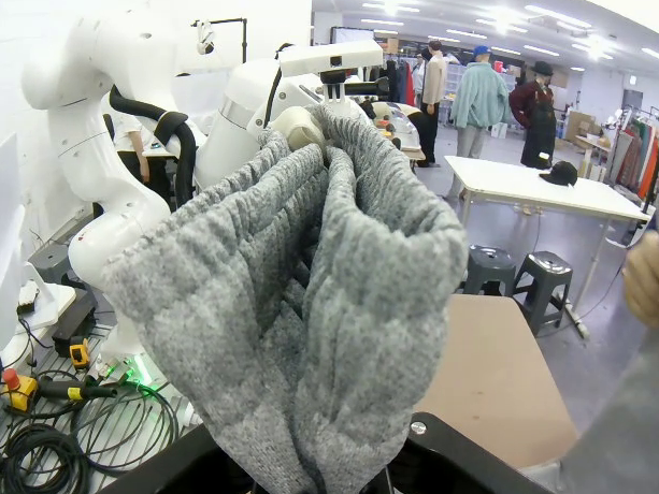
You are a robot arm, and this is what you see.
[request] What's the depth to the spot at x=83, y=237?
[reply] 0.56 meters
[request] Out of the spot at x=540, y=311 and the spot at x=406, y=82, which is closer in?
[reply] The spot at x=540, y=311
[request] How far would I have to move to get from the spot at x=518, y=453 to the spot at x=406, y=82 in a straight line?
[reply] 3.65 meters
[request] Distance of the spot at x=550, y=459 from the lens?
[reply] 0.47 meters
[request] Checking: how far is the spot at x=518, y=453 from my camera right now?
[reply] 0.49 meters
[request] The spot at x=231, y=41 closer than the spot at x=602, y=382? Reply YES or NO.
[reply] NO
